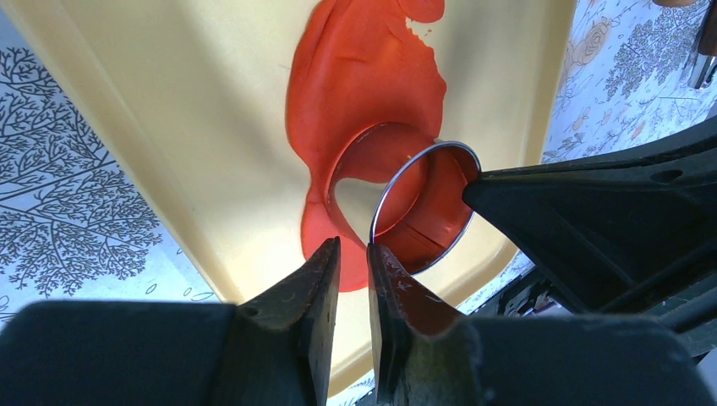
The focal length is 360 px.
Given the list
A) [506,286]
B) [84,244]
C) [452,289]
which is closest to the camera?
[84,244]

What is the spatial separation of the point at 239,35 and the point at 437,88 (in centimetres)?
9.9

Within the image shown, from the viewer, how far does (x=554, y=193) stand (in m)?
0.155

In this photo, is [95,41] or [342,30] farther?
[342,30]

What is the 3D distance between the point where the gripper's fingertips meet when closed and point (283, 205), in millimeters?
42

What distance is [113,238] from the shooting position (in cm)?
13.3

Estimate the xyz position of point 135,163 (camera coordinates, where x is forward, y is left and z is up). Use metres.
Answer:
(0.121, 0.076, 0.015)

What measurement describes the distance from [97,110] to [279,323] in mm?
91

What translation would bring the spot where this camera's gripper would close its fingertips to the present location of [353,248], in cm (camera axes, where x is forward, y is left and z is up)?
(4.8, 0.1, -0.4)

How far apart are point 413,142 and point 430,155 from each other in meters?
0.020

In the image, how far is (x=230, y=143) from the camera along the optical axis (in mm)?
136

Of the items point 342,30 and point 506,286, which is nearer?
point 342,30

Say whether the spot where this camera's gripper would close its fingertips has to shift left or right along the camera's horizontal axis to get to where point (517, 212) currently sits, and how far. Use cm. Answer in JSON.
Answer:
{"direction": "right", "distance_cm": 7.5}

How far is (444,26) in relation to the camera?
16.4 cm

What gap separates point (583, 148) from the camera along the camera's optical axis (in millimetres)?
320

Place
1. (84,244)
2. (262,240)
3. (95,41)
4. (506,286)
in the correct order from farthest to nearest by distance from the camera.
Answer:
1. (506,286)
2. (262,240)
3. (84,244)
4. (95,41)

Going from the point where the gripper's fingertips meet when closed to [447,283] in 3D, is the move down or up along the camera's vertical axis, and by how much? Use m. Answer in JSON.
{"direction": "down", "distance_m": 0.046}

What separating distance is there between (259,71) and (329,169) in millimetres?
54

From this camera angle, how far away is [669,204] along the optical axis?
0.132m

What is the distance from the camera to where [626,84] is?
0.302 metres

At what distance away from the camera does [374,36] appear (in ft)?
0.476

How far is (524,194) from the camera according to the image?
0.532 ft

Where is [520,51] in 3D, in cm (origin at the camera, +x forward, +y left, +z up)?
(20.1, -8.9, 8.7)

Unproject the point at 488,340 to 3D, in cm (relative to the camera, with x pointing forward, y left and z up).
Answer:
(3.2, -1.1, -1.2)

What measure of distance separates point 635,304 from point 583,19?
17.6cm

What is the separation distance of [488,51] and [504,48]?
0.041ft

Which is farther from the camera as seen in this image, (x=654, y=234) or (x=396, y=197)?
(x=396, y=197)
